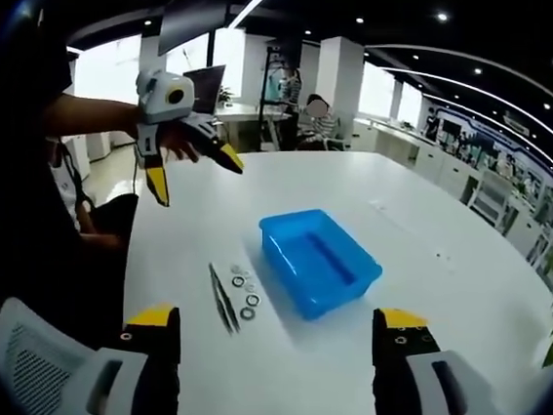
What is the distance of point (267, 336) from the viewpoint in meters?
0.211

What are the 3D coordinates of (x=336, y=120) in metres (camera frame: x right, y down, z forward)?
(0.700, -1.022, 2.197)

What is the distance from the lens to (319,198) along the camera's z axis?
0.518 m

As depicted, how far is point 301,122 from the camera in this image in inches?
110.37

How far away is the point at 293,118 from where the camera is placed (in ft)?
7.700

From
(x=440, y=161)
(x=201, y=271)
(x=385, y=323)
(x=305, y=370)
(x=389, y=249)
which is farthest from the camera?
(x=440, y=161)

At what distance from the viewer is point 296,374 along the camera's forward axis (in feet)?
0.559

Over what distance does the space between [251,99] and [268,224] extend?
4239 mm

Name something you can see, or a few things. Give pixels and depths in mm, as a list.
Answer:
- blue container (319, 261): 326 mm
- tweezers (221, 296): 253 mm

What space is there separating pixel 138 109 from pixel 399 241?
1.779ft

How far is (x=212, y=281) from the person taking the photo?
0.894 ft

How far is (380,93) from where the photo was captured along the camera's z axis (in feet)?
13.884

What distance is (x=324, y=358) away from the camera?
0.188m

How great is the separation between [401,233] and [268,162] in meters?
0.484

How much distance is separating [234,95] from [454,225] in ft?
14.018

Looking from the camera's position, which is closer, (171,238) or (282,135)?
(171,238)

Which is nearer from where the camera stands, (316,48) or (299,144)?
(299,144)

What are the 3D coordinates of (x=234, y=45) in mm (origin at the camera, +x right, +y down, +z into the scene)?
(-852, -3299, 3178)
